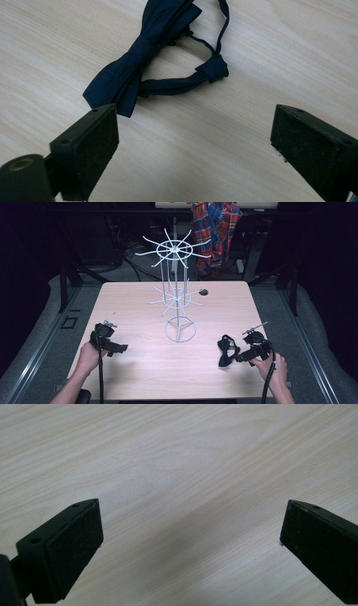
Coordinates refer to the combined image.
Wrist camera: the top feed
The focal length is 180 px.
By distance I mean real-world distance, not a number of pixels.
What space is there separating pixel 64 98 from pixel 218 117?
0.138 metres

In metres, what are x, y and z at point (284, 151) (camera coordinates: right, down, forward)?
(0.049, 0.023, 0.085)

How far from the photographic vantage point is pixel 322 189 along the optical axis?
2.60 inches

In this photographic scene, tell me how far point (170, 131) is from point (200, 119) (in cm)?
2.8

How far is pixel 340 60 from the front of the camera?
0.149 m

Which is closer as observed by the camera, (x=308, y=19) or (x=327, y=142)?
(x=327, y=142)

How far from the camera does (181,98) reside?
0.157m

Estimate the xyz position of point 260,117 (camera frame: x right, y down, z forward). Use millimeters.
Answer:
(68, 14, 153)

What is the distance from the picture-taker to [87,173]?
0.222ft

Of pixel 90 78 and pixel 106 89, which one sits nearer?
pixel 106 89

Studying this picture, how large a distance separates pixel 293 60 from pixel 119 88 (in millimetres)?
141

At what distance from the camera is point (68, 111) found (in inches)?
6.48

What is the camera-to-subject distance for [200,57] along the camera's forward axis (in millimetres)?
157

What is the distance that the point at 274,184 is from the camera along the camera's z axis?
0.151m

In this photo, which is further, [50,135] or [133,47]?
[50,135]

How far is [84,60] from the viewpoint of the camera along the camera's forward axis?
164 mm

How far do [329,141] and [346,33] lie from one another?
0.139 meters
